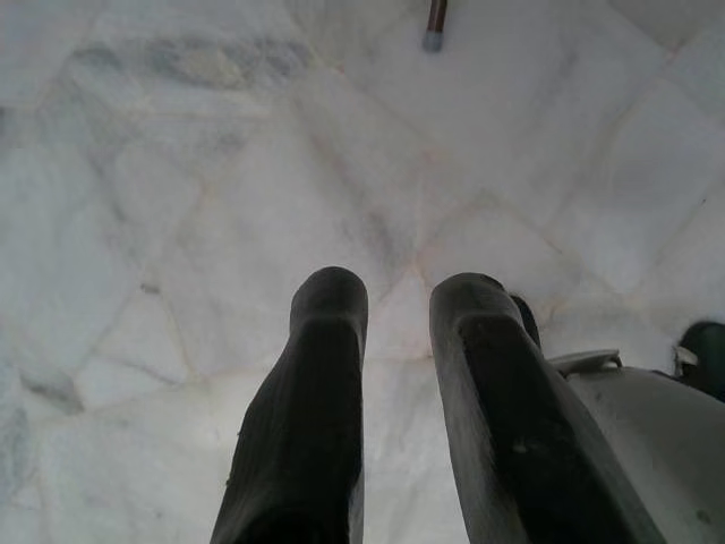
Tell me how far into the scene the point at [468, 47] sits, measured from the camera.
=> Maybe 60.8cm.
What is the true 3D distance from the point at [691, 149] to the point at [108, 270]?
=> Around 82.6cm, point to point.
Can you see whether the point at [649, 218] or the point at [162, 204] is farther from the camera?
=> The point at [162, 204] sits farther back.
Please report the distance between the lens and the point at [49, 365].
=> Its depth is about 71.4cm.
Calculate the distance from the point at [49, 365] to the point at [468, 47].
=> They're about 77.9cm apart.
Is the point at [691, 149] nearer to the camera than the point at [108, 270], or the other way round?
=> The point at [691, 149], it seems.
